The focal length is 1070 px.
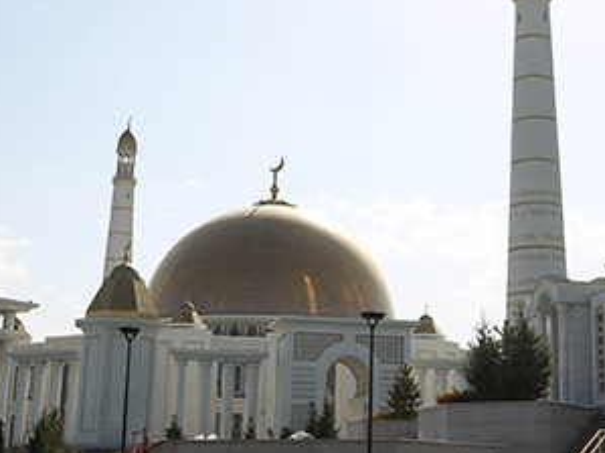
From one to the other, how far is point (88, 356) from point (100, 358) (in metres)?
0.59

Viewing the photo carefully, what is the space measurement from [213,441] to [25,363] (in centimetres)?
3202

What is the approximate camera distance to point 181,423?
5137 centimetres

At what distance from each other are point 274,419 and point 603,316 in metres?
20.6

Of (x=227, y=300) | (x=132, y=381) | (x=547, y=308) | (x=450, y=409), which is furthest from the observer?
(x=227, y=300)

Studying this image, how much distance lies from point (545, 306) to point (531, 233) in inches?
245

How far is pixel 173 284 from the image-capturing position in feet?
197

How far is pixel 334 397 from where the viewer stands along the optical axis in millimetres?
55923

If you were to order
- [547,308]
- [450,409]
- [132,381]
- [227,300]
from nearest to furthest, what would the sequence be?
[450,409]
[547,308]
[132,381]
[227,300]

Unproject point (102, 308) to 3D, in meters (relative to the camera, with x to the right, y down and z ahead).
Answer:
(-8.22, 3.36, 45.81)

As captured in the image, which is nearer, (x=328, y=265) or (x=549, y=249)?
(x=549, y=249)

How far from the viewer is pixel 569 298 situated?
37064 mm

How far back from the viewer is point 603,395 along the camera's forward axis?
1402 inches

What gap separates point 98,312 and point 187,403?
336 inches

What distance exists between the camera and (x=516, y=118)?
4604cm

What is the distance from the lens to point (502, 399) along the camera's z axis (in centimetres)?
2875

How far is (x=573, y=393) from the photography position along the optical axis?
36496 mm

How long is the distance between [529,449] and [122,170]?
46.5 m

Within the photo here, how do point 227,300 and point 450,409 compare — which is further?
point 227,300

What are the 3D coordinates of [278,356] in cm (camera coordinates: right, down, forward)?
(-111, 621, 5201)

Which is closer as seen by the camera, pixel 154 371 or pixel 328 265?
pixel 154 371

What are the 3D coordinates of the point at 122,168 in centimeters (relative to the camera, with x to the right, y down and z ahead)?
(-1131, -369, 6944)

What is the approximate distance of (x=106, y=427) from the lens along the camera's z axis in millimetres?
44893
